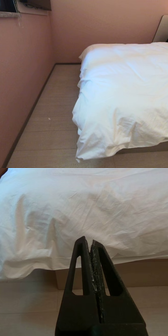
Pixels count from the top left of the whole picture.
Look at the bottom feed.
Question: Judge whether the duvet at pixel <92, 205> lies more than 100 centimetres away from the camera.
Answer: no

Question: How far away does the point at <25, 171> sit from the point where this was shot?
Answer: 59 centimetres

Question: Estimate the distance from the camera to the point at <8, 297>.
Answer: 88 centimetres

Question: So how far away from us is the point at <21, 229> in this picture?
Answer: 52 centimetres

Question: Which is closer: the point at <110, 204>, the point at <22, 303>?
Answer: the point at <110, 204>

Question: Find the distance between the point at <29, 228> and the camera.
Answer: 52 centimetres

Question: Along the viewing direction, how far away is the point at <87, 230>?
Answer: 50 centimetres

